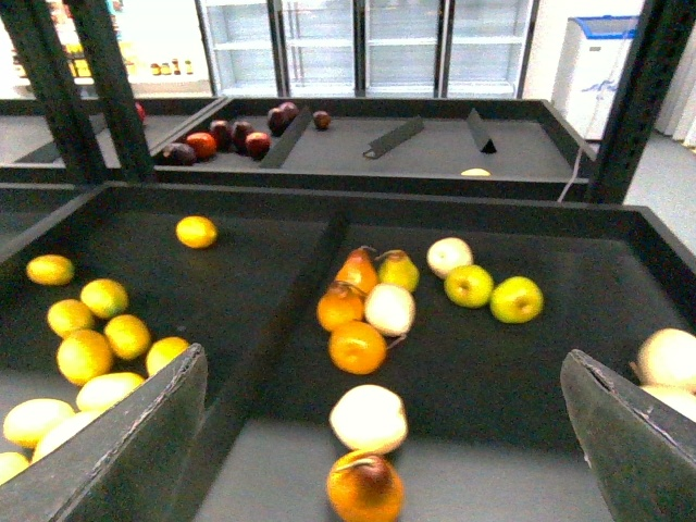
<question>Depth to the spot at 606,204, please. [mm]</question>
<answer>It's roughly 888 millimetres from the lens.</answer>
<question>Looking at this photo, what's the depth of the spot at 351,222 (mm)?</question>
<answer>About 967 millimetres.</answer>
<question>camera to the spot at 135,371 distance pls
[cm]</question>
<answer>Close to 63.7 centimetres.</answer>
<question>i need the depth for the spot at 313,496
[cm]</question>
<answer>The depth is 46.7 centimetres.</answer>
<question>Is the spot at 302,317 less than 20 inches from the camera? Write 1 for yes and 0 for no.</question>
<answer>0</answer>
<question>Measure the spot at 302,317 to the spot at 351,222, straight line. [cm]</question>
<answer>I'd say 31.0 centimetres.</answer>
